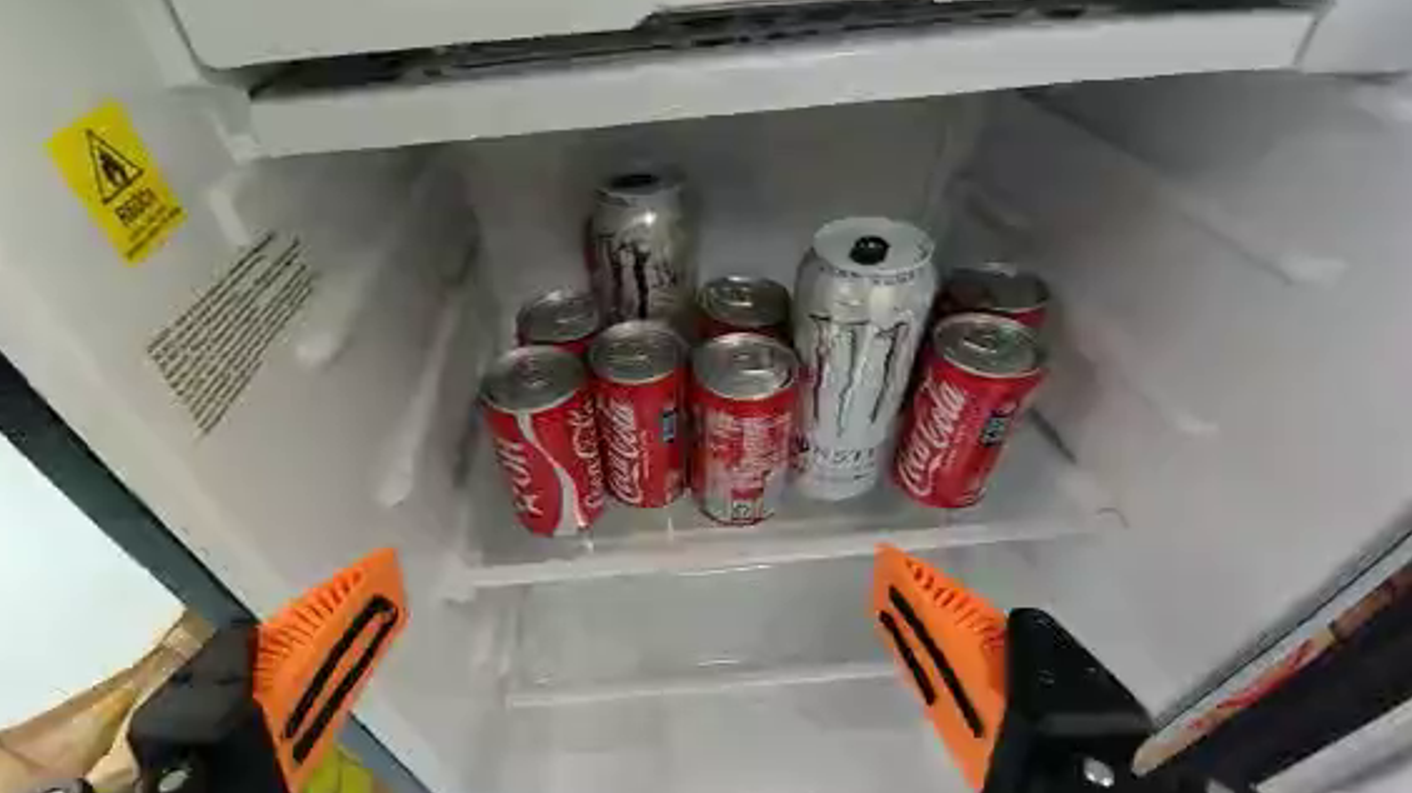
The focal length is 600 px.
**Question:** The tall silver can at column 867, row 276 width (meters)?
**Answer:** about 0.054 meters

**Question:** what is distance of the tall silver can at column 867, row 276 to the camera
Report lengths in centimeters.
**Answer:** about 26.6 centimeters

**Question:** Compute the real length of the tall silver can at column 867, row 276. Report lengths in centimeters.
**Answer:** about 15.1 centimeters

